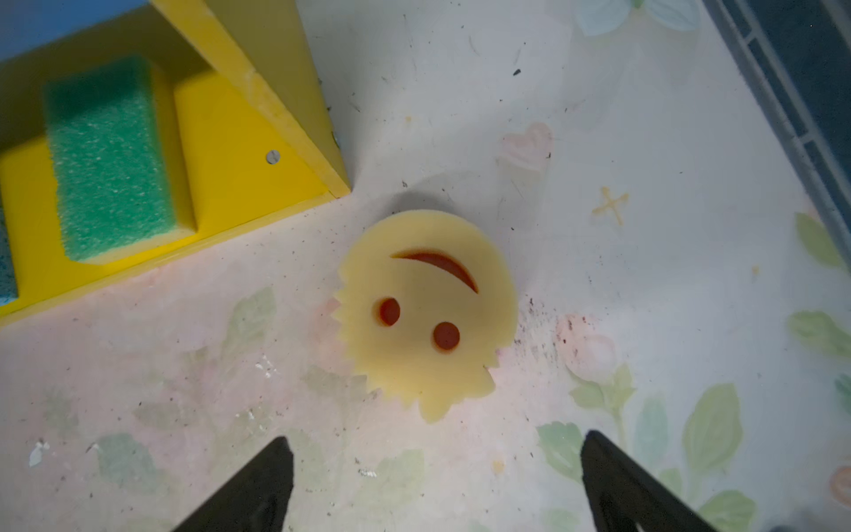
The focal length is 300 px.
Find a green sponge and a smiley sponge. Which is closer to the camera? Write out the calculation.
Green sponge: at (113, 137), depth: about 18.9 cm
Smiley sponge: at (427, 313), depth: about 16.3 cm
Depths: 16.3 < 18.9
Closer: smiley sponge
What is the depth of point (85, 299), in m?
0.215
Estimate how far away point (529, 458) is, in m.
0.186
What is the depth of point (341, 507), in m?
0.189
